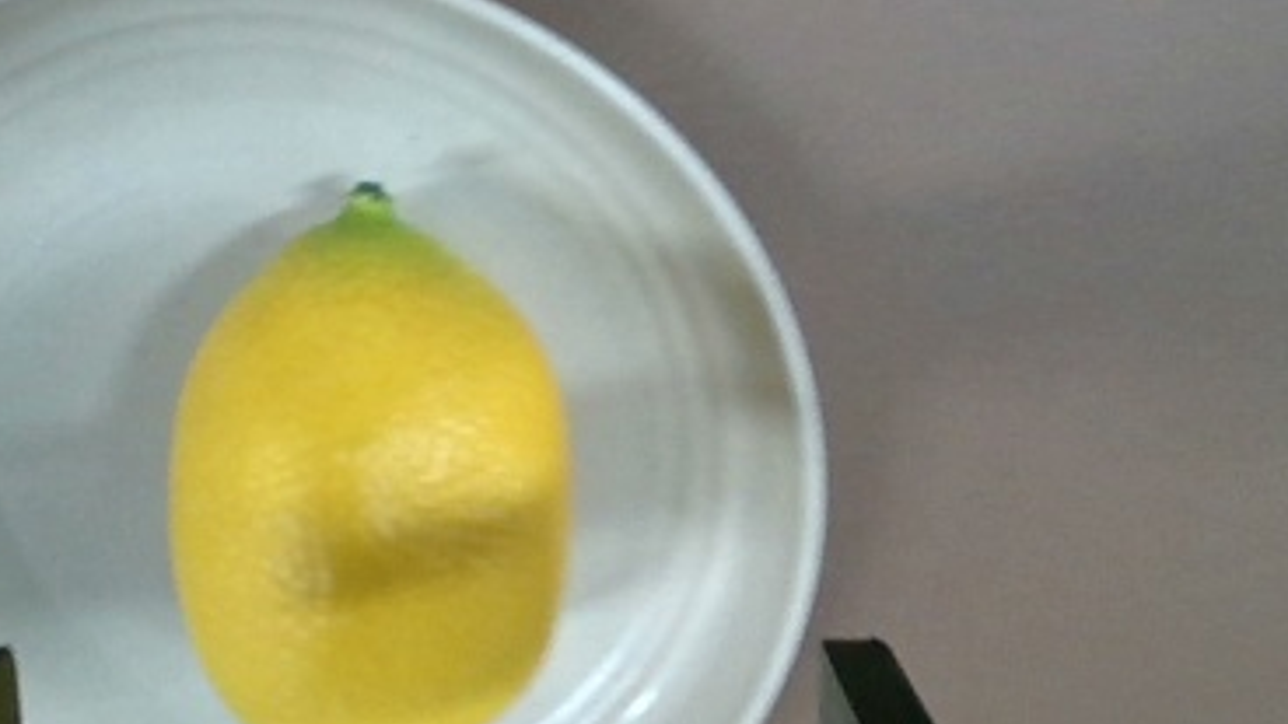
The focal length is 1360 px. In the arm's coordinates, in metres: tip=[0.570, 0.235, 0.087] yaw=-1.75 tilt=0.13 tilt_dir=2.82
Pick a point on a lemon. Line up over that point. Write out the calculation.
Lemon: pixel (372, 487)
Spot straight below the gripper: (438, 535)
Gap right in the image ≈ -0.009 m
Gap up in the image ≈ 0.006 m
Image right, in the arm's axes = (cos(yaw), sin(yaw)) = (cos(-1.75), sin(-1.75)) = (-0.178, -0.984)
Image up, in the arm's axes = (-sin(yaw), cos(yaw)) = (0.984, -0.178)
Move = gap right × image right + gap up × image up = -0.009 × (-0.178, -0.984) + 0.006 × (0.984, -0.178) = (0.008, 0.008) m
Target = tip + move = (0.570, 0.235) + (0.008, 0.008) = (0.578, 0.243) m
Distance to move = √(0.008² + 0.008²) = 0.011 m
Already lined up (within 0.02 m)? 0.011 < 0.02, so yes
